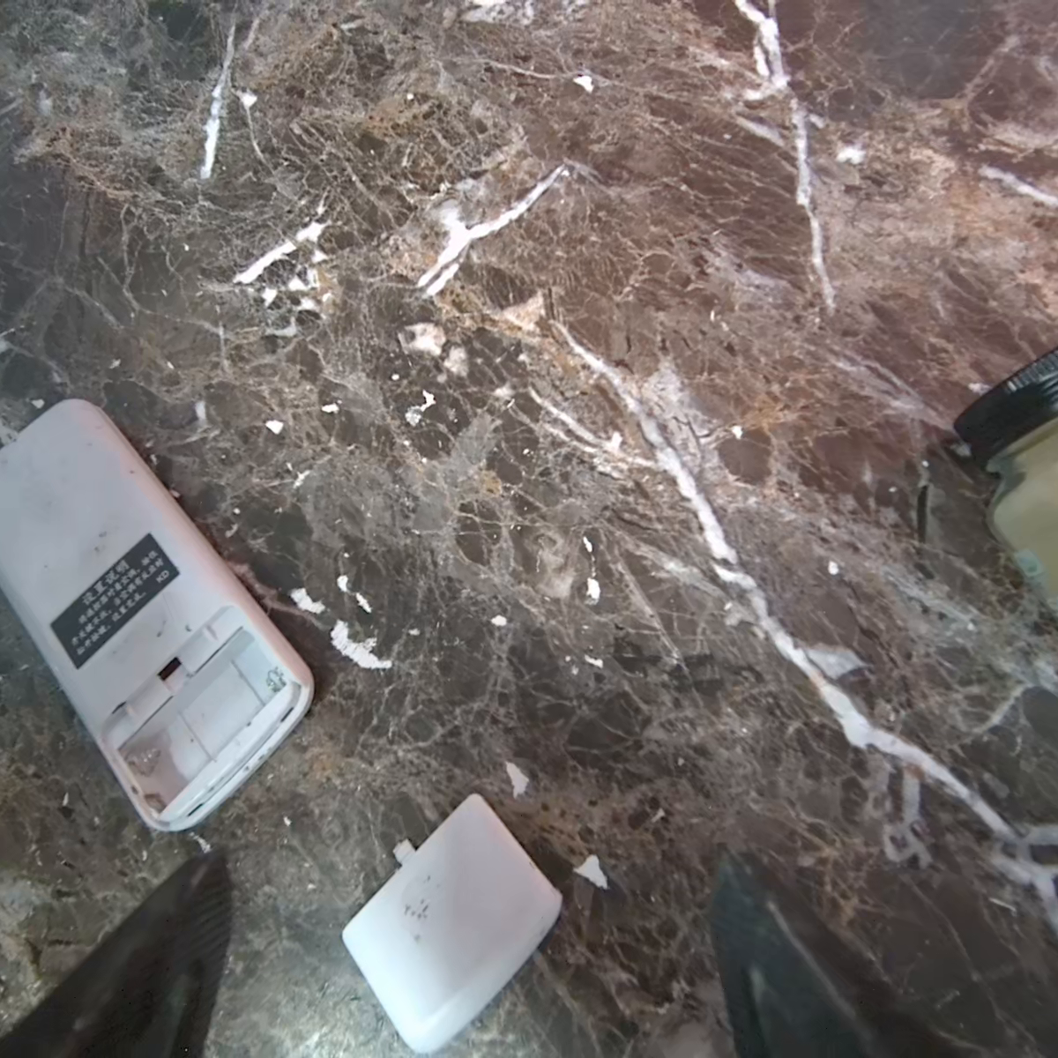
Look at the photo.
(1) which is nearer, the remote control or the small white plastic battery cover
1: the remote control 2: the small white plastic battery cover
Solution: 2
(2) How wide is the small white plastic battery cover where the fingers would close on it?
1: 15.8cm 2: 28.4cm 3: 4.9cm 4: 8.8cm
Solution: 3
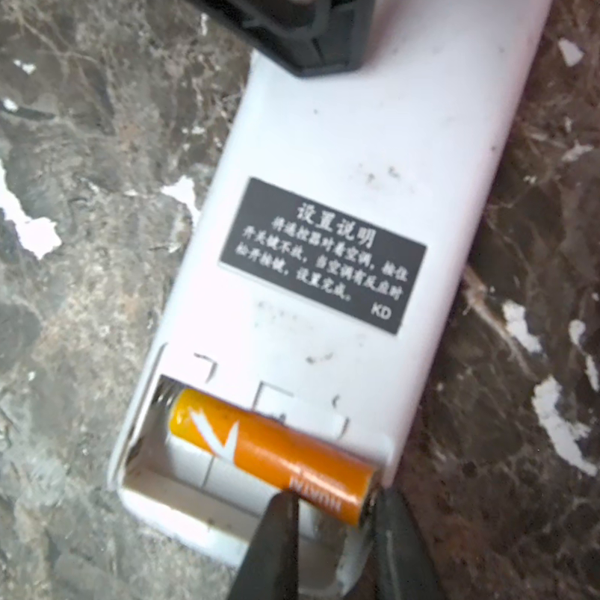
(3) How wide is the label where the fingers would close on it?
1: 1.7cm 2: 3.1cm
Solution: 1
